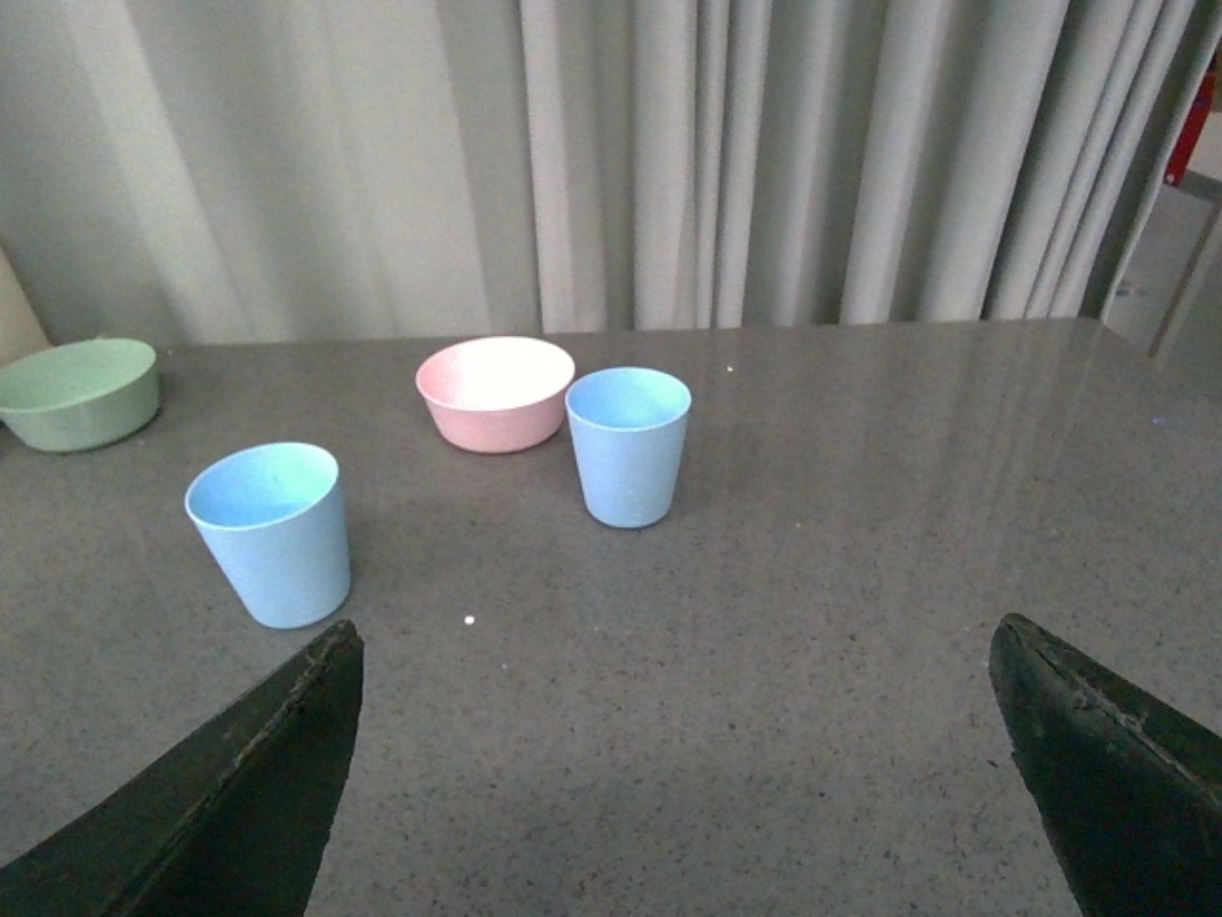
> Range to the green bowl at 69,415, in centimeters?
56 centimeters.
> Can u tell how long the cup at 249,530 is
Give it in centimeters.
10 centimeters.
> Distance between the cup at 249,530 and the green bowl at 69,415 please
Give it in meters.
0.30 meters.
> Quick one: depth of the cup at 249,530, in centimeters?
37 centimeters.
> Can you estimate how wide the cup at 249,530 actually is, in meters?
0.07 meters.
